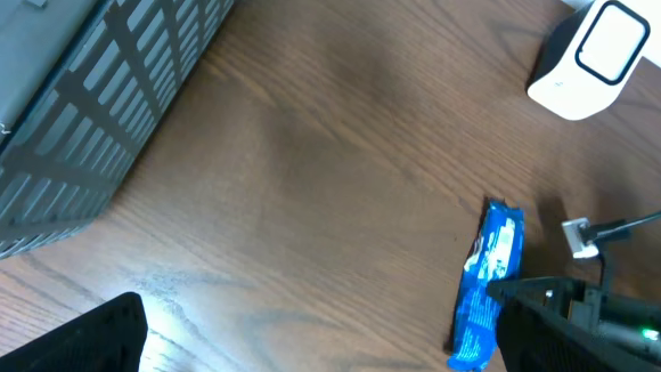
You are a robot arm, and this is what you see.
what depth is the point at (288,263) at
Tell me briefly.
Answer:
Depth: 39.5 cm.
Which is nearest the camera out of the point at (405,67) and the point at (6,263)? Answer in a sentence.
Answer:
The point at (6,263) is closer.
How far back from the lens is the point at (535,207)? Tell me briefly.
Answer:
47.9 cm, roughly.
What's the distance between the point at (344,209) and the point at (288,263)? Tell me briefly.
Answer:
8.5 cm or so.
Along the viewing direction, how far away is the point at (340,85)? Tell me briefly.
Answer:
About 43.6 cm.
